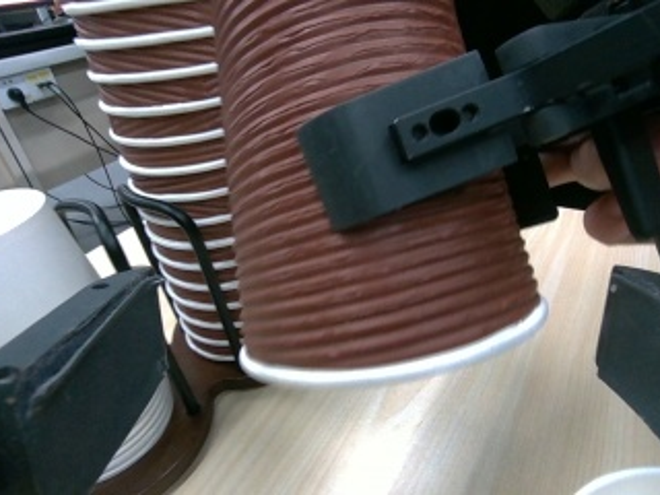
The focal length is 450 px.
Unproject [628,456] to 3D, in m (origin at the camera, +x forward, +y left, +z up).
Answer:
(0.213, -0.146, -0.103)

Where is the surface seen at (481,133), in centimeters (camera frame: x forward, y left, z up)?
(7.4, -2.5, 1.9)

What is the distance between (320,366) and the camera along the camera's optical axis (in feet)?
0.299

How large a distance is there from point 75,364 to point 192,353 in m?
0.232

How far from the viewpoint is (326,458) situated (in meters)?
0.234

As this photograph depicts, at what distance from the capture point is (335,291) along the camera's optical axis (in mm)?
87

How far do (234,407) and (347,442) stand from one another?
0.241ft

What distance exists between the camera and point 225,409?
0.881 ft

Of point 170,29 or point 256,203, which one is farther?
point 170,29

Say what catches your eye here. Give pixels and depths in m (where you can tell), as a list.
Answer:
- brown cup (378, 289): 0.085 m
- wire holder (219, 283)

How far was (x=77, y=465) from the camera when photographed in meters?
0.071

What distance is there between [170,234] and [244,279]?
0.439 feet

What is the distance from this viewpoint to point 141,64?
190 millimetres

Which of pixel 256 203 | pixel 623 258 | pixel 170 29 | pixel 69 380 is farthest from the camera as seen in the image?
pixel 623 258

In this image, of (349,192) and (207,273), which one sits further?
(207,273)

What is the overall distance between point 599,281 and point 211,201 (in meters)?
0.275

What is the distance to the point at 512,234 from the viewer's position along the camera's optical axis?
95 mm

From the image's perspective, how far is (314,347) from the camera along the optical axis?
0.090 m
